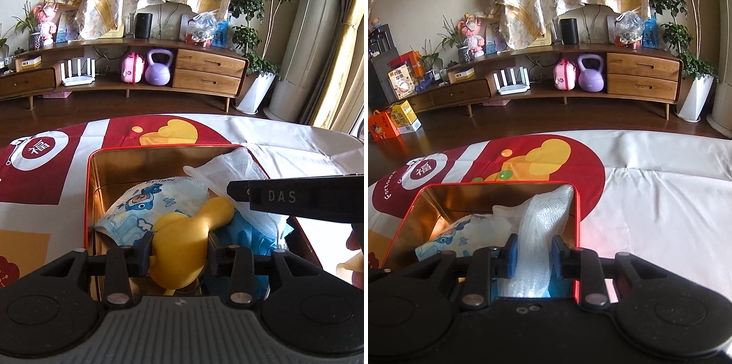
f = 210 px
What's the distance from my viewpoint to the light white gauze at x=537, y=224?
=> 142 mm.
Check whether the spot at x=469, y=90 lies at a greater depth than the spot at x=506, y=178. True or false?
=> True.
Please tell me the depth of the spot at x=686, y=104 as seen from the camera.
=> 1201 mm.
